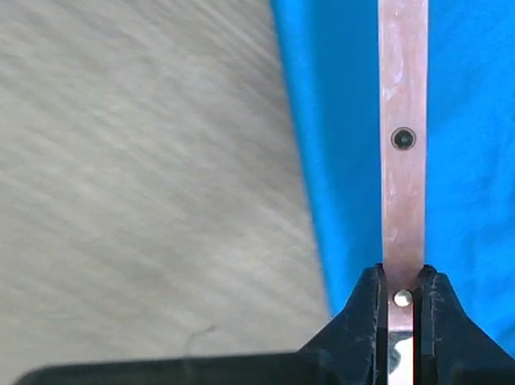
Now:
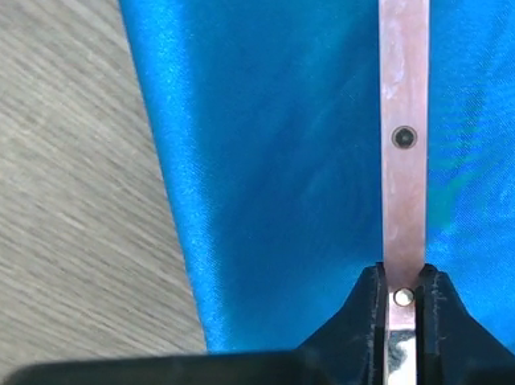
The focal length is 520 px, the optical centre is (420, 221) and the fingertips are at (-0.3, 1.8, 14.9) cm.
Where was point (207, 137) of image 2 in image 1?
[331, 125]
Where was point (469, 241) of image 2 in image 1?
out of view
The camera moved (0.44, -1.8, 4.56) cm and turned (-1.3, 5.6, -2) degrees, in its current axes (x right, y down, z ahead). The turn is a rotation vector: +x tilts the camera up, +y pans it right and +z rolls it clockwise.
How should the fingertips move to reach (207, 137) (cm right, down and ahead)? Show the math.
Match in image 1: (331, 125)
Lens distortion: small
With the camera's turn undone = (331, 125) rotated by (1.3, -5.6, 2) degrees = (281, 106)
Parallax in x = 281 - 207 = 74 px
Pixels from centre = 281 - 420 = -139 px
Depth = (focal length * move right - pixels from centre * move ahead) / parallax = (520 * 0.44 - (-139) * 4.56) / 74 = (228.8 - (-633.84)) / 74 = 862.64 / 74 = 11.7 cm
Right of the camera = (x - centre x) * depth / focal length = (207 - 420) * 11.7 / 520 = -4.8 cm
Down from the camera = (y - centre y) * depth / focal length = (137 - 221) * 11.7 / 520 = -1.9 cm
From the fingertips = (right, down, depth) - fingertips = (-4.8, -1.9, 11.7) - (-0.3, 1.8, 14.9) = (-4.5, -3.7, -3.2) cm
Between the fingers? no
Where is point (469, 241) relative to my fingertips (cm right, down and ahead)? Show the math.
Match in image 1: out of view, so can't triangulate
Estimated depth ≈ 16.9 cm
Right of the camera = (x - centre x) * depth / focal length = (469 - 420) * 16.9 / 520 = 1.6 cm
Down from the camera = (y - centre y) * depth / focal length = (241 - 221) * 16.9 / 520 = 0.7 cm
From the fingertips = (right, down, depth) - fingertips = (1.6, 0.7, 16.9) - (-0.3, 1.8, 14.9) = (1.9, -1.1, 2.0) cm
Between the fingers? no
